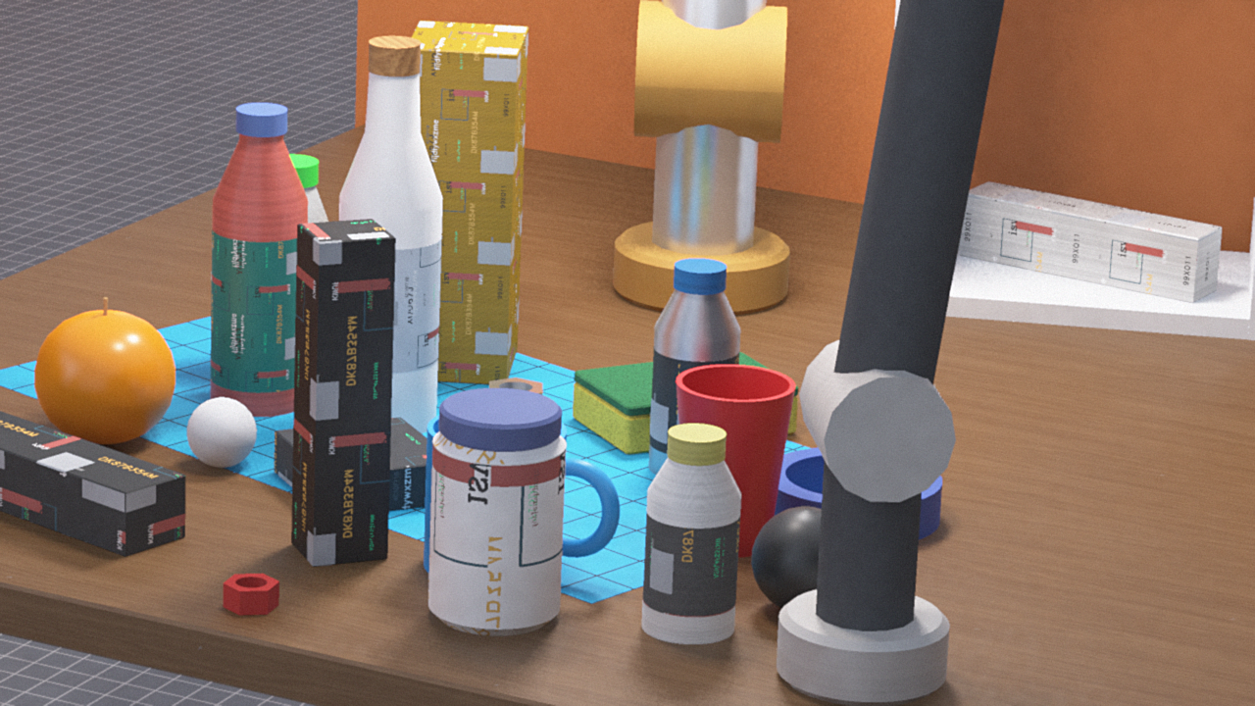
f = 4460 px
Input: Next: the surface at (736,697) or the surface at (601,434), which is closer to the camera? Answer in a sentence.
Output: Between the surface at (736,697) and the surface at (601,434), the one closer to the camera is the surface at (736,697).
Input: Which of these is closer to the viewer: the jar located at (497,512) or the box located at (1091,242)? Answer in a sentence.
Output: Between the jar located at (497,512) and the box located at (1091,242), the one that comes first in depth is the jar.
Input: What is the distance between the ball located at (222,432) and the jar located at (497,512), measured point to point? Answer in a sentence.
Output: A straight line from the ball located at (222,432) to the jar located at (497,512) would be 1.0 ft long.
Input: Is the surface at (450,0) nearer the camera than the bottle located at (256,266) is?
Output: No
Input: How far off is the box located at (1091,242) from the bottle located at (256,266)? Answer in a sentence.
Output: The real-world distance between the bottle located at (256,266) and the box located at (1091,242) is approximately 2.0 ft.
Input: Distance of the ball located at (222,432) from camera < 10 ft?
Output: Yes
